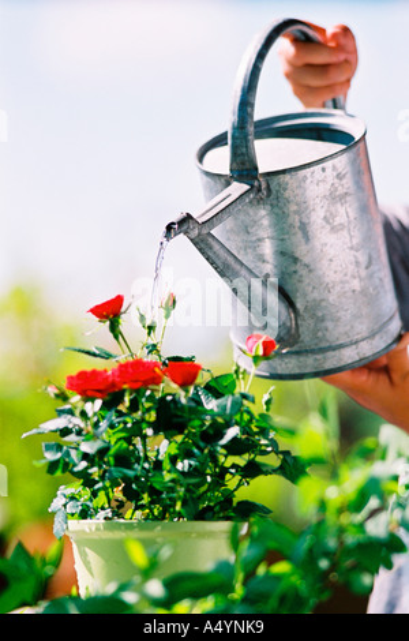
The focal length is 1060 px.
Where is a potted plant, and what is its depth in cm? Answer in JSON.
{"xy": [157, 453], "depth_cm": 98.2}
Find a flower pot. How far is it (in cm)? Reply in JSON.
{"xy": [117, 562], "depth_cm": 94.0}
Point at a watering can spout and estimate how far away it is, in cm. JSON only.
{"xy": [235, 269], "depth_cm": 116.6}
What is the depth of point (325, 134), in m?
1.291
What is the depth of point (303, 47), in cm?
140.8
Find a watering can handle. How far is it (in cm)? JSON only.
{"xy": [250, 93], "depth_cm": 110.8}
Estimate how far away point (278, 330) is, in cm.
122.4
